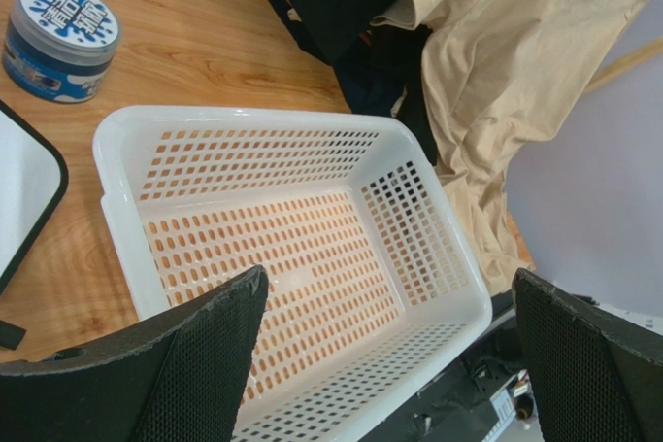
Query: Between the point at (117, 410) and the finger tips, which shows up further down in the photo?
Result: the point at (117, 410)
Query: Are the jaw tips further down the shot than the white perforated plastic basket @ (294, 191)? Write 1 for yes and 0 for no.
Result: 1
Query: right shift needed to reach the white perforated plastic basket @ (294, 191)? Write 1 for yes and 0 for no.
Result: 0
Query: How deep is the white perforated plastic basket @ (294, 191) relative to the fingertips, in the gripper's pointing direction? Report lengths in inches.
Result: 9.8
